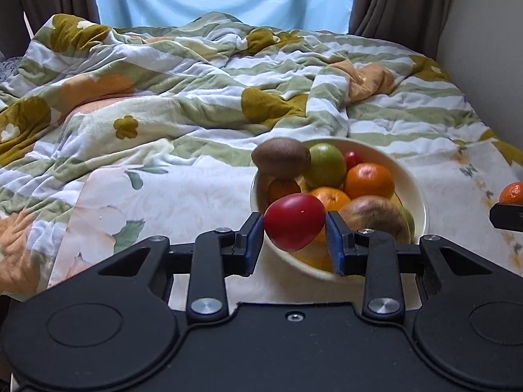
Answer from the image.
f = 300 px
When adding a border on one side to centre the fruit bowl at (414, 192), which side is left without a border, left or right?
=> left
Where would you grab the fruit bowl at (414, 192), its left or right side, to pull it out toward the nearest side edge of the image?
=> right
